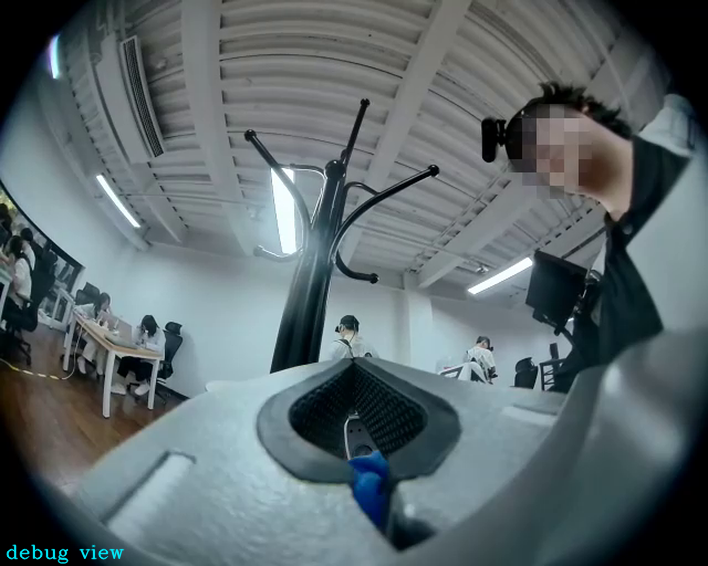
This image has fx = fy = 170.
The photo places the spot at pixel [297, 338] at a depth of 0.6 feet.
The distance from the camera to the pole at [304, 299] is 0.7 feet.
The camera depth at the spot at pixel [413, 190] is 5.7 feet.
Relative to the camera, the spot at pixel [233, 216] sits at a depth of 6.2 feet.
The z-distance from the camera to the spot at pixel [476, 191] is 5.2 feet.
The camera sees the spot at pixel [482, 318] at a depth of 11.1 feet.
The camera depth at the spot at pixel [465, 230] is 6.8 feet.
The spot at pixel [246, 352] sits 7.3 feet from the camera.
